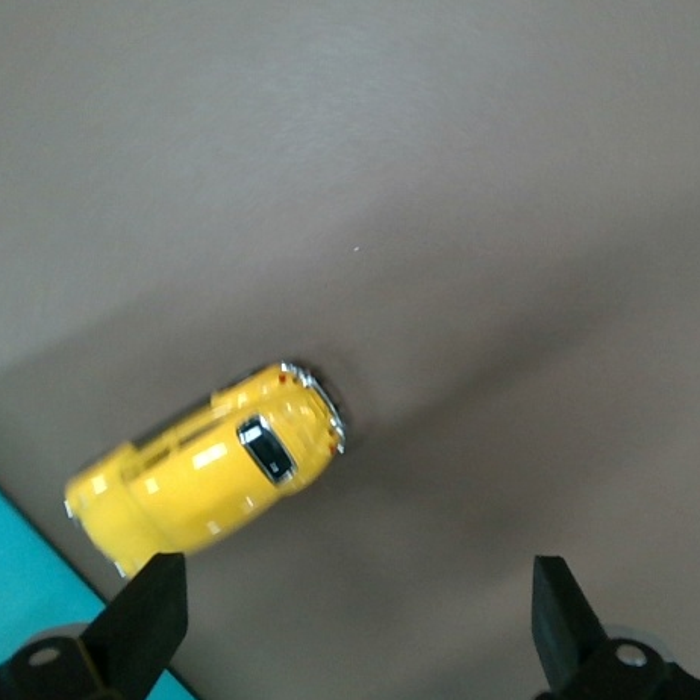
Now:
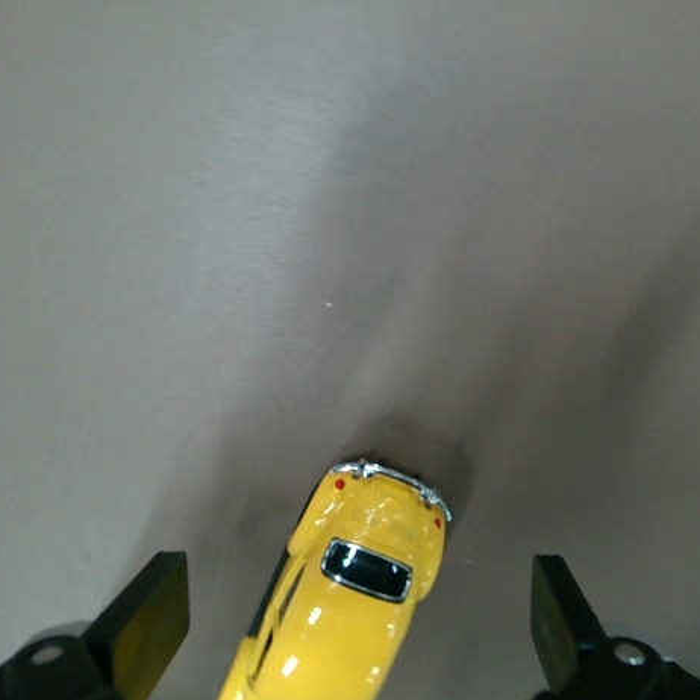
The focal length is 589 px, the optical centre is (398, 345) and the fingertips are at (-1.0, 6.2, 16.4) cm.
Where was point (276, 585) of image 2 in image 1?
[186, 422]
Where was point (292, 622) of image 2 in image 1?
[189, 454]
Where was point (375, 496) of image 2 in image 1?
[301, 402]
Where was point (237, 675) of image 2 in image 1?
[107, 468]
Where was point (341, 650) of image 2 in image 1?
[205, 498]
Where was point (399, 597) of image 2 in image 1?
[276, 481]
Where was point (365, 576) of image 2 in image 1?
[265, 451]
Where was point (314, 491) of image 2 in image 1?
[257, 371]
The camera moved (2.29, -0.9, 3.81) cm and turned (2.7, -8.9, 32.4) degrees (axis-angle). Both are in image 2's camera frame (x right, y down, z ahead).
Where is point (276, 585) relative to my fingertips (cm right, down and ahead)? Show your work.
Same point in image 1: (186, 422)
Lens distortion: small
Corrected for the turn = (186, 422) rotated by (-2.7, 8.9, -32.4) degrees = (357, 521)
Parallax in x = 357 - 276 = 81 px
Pixels from centre = 357 - 398 = -41 px
Depth = (focal length · move right - pixels from centre · move ahead) / parallax = (589 · 2.29 - (-41) · 3.81) / 81 = (1348.81 - (-156.21)) / 81 = 1505.02 / 81 = 18.6 cm
Right of the camera = (x - centre x) · depth / focal length = (276 - 398) · 18.6 / 589 = -3.9 cm
Down from the camera = (y - centre y) · depth / focal length = (585 - 345) · 18.6 / 589 = 7.6 cm
From the fingertips = (right, down, depth) - fingertips = (-3.9, 7.6, 18.6) - (-1.0, 6.2, 16.4) = (-2.9, 1.4, 2.2) cm
Between the fingers? no
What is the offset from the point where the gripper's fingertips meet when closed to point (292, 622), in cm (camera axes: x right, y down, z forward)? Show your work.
Same point in image 1: (189, 454)
Lens distortion: small
Corrected for the turn = (189, 454) rotated by (-2.7, 8.9, -32.4) degrees = (376, 547)
Parallax in x = 376 - 292 = 84 px
Pixels from centre = 376 - 398 = -22 px
Depth = (focal length · move right - pixels from centre · move ahead) / parallax = (589 · 2.29 - (-22) · 3.81) / 84 = (1348.81 - (-83.82)) / 84 = 1432.63 / 84 = 17.1 cm
Right of the camera = (x - centre x) · depth / focal length = (292 - 398) · 17.1 / 589 = -3.1 cm
Down from the camera = (y - centre y) · depth / focal length = (622 - 345) · 17.1 / 589 = 8.0 cm
From the fingertips = (right, down, depth) - fingertips = (-3.1, 8.0, 17.1) - (-1.0, 6.2, 16.4) = (-2.1, 1.8, 0.7) cm
Between the fingers? no
